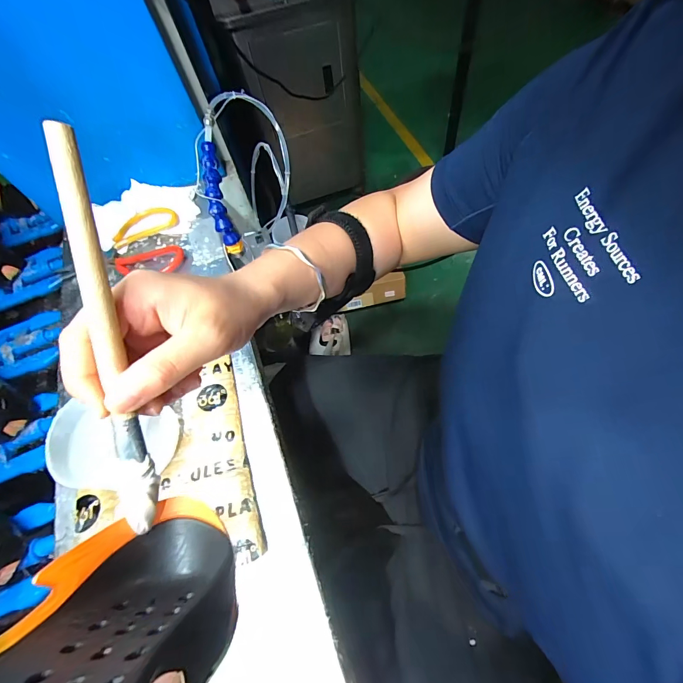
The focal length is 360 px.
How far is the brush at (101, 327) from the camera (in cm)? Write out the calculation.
Opposite edges: (64, 123), (148, 531)
Real span parallel to the image plane ≈ 19.4 cm
Span in pixels = √((148 - 64)² + (531 - 123)²) = 417 px
Depth = focal length · real span / span in pixels = 360 · 19.4 / 417 = 16.7 cm
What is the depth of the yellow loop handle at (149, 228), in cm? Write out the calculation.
Opposite edges: (112, 240), (176, 213)
Real span parallel to the image plane ≈ 10.9 cm
Span in pixels = √((176 - 112)² + (240 - 213)²) = 69 px
Depth = focal length · real span / span in pixels = 360 · 10.9 / 69 = 56.9 cm
